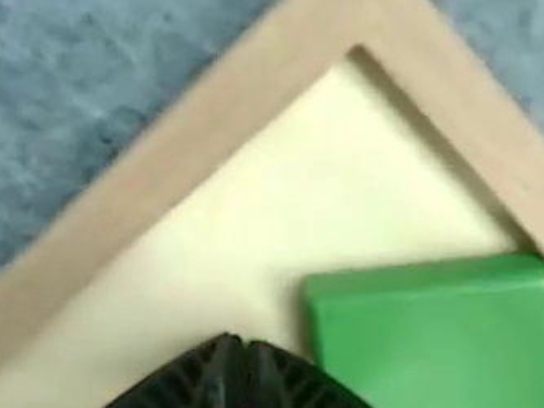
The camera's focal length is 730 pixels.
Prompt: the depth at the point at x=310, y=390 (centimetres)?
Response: 10.5 cm

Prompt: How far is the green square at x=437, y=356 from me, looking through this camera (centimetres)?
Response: 10.7 cm

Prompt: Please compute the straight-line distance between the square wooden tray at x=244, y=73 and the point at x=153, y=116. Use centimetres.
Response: 1.8 cm

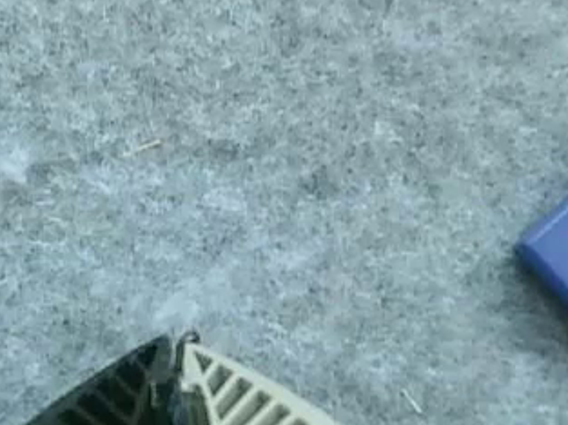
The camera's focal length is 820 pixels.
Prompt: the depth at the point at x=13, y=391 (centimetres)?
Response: 13.3 cm

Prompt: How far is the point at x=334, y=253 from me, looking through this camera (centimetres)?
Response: 13.2 cm

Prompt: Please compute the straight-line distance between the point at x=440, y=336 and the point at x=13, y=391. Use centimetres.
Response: 7.0 cm

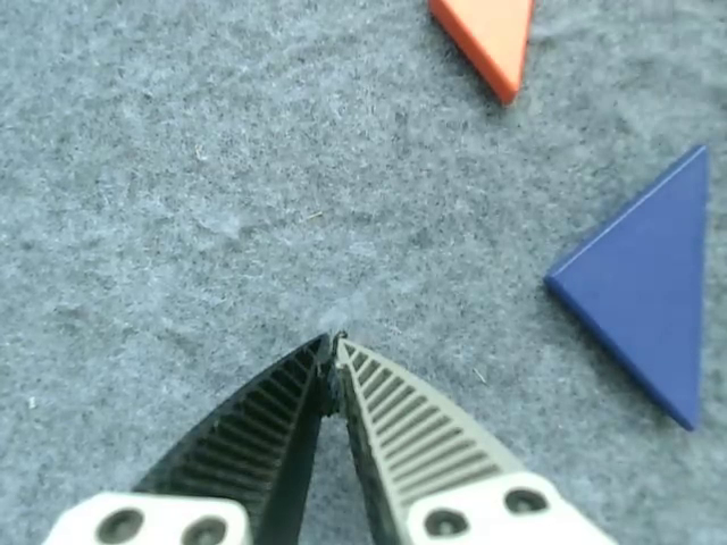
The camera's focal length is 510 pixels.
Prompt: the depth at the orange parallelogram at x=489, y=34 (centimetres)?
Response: 12.3 cm

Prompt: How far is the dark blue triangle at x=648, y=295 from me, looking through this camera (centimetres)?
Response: 11.7 cm

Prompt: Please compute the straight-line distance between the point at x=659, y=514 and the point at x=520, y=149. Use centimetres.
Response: 9.5 cm

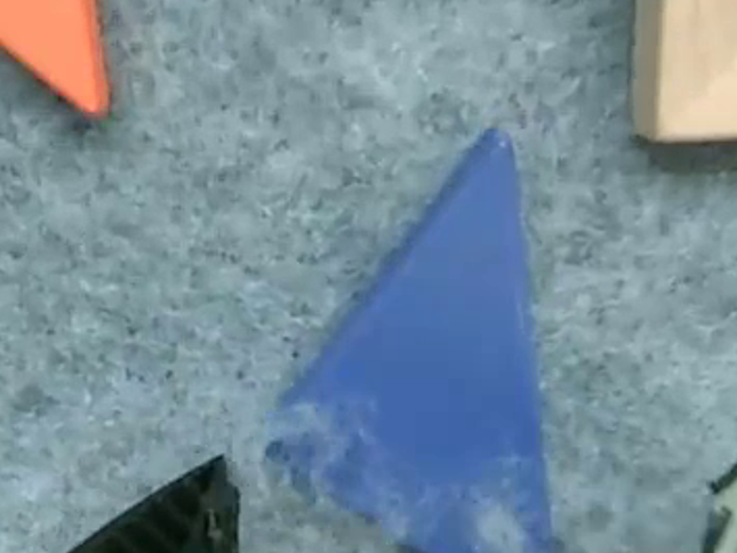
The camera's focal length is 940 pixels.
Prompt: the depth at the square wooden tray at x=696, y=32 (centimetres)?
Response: 10.4 cm

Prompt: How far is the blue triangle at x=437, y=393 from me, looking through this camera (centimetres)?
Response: 11.3 cm

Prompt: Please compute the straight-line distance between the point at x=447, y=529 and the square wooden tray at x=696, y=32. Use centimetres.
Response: 6.4 cm

